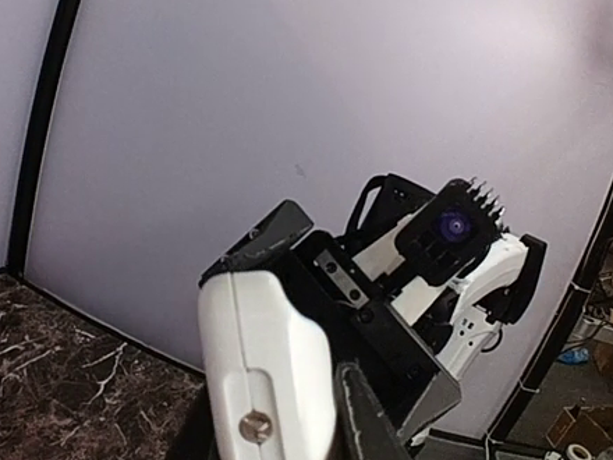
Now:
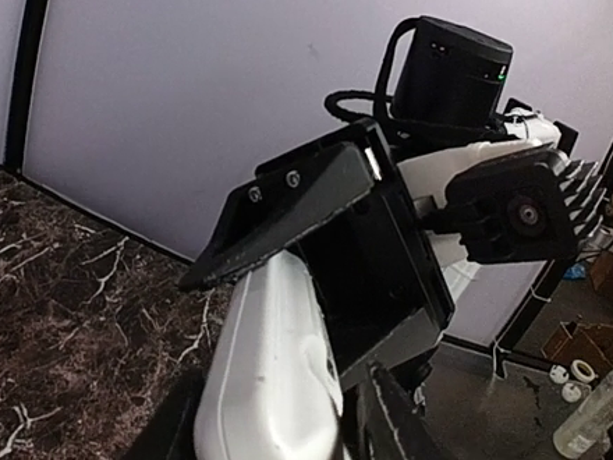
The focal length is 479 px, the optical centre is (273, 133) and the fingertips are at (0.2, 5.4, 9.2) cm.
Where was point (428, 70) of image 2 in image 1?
[389, 212]
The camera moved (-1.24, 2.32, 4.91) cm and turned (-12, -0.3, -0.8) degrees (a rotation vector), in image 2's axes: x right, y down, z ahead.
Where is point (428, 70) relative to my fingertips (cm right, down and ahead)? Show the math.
In image 1: (389, 212)
Lens distortion: too large to triangulate
Estimated depth ≈ 23.8 cm
Right of the camera ≈ 8.0 cm
Down from the camera ≈ -3.3 cm
Offset = (right, down, depth) - fingertips = (8.0, -3.3, 23.8) - (0.2, 5.4, 9.2) = (7.8, -8.7, 14.6) cm
Between the fingers? no
